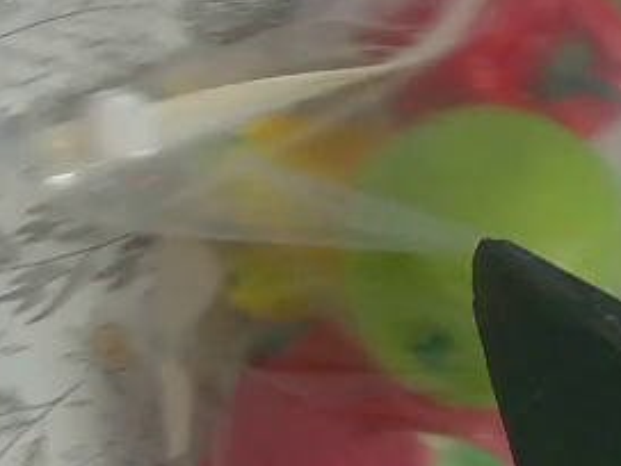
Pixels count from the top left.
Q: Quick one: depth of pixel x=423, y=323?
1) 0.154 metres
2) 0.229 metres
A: 2)
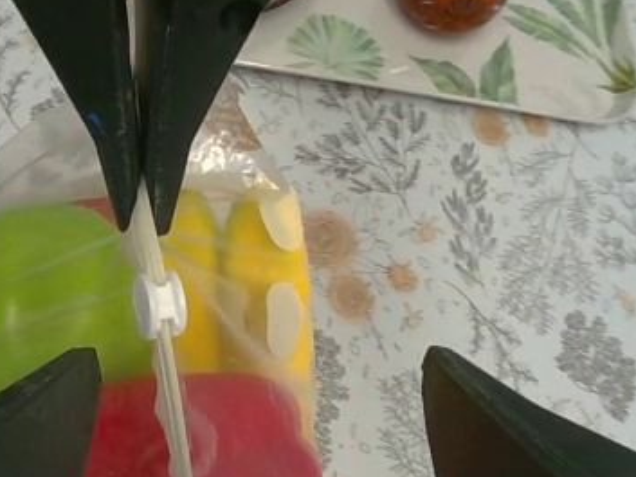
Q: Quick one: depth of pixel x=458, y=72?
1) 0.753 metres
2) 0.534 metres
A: 2)
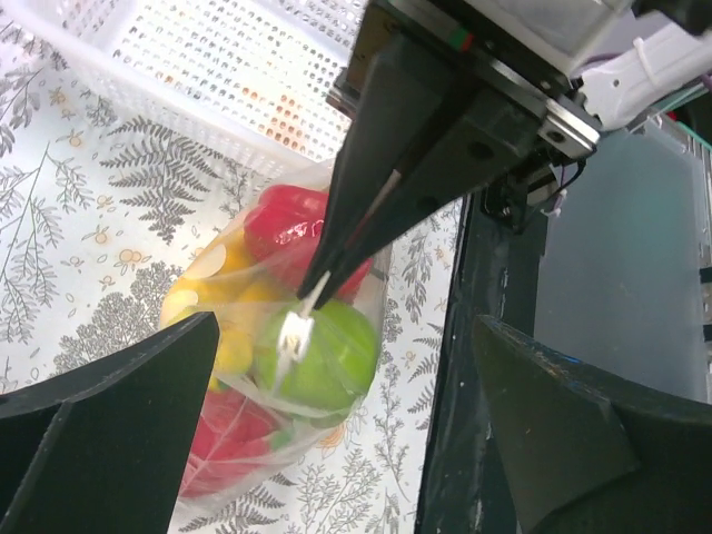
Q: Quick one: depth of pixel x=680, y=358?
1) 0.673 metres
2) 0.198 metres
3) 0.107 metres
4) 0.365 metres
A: 1)
